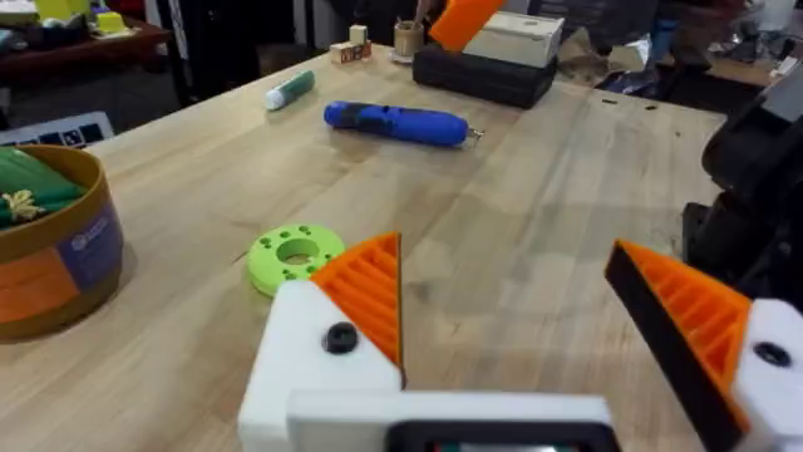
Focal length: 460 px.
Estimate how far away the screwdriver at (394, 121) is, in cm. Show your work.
Physical span ≈ 23.1 cm
Edges: (325, 112), (481, 134)
Span in pixels = sqrt((481 - 325)^2 + (134 - 112)^2) = 158 px
Distance from the camera = focal length * physical span / span in pixels = 460 * 23.1 / 158 = 67.3 cm
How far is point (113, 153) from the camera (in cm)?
57.8
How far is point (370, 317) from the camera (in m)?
0.149
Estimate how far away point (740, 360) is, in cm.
16.1
